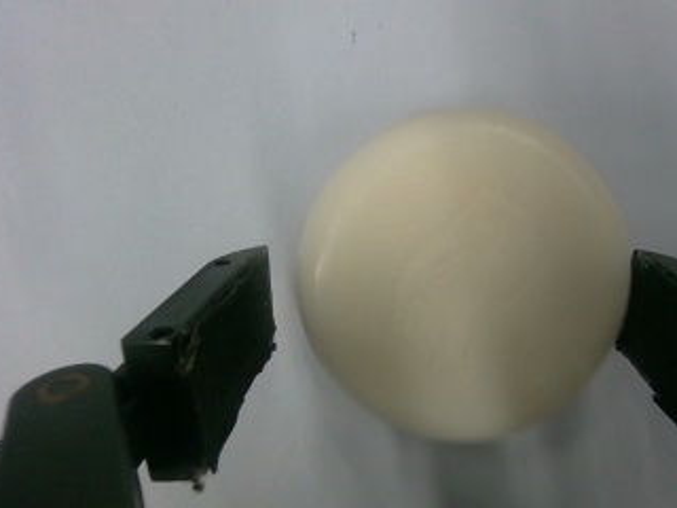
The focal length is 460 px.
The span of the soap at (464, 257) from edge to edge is 6.1 cm.
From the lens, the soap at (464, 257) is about 8.2 cm away.
